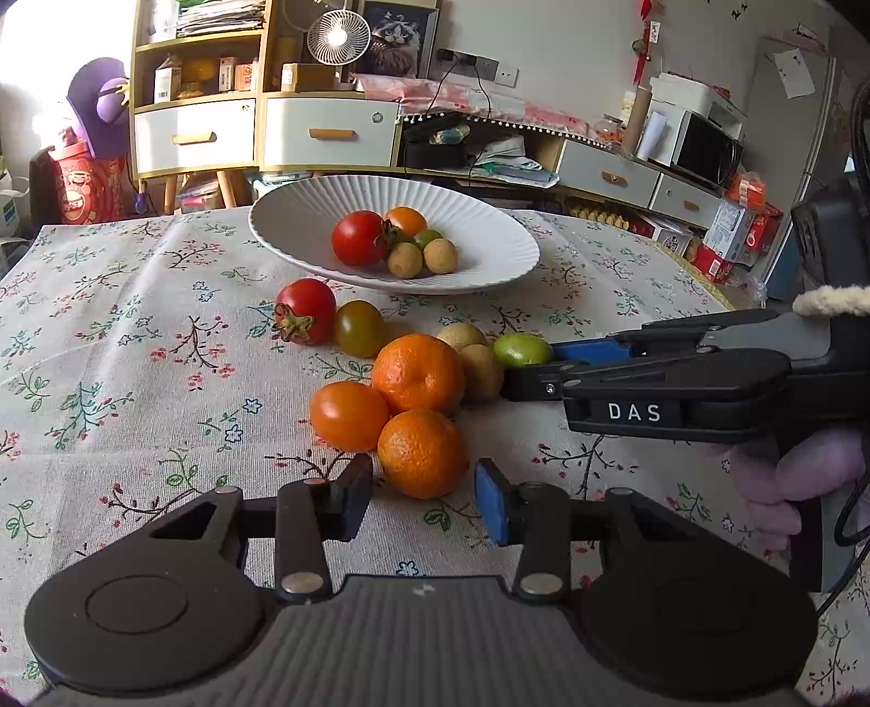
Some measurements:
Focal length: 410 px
Carrying the green fruit at 521,351 to the dark tomato at 358,326 means a horizontal move to the left in the frame.
Pushing the white ribbed plate at 489,261 to the orange tomato at 348,416 moves it, in depth from the camera, closer
To reach the white ribbed plate at 489,261, the orange tomato at 348,416 would have to move horizontally in the image, toward the right.
Which way the green fruit at 521,351 moves to reach the red tomato at 305,310, left or right in the image: left.
Toward the white ribbed plate at 489,261, the orange tomato at 348,416 must move in the image in this vertical direction: up.
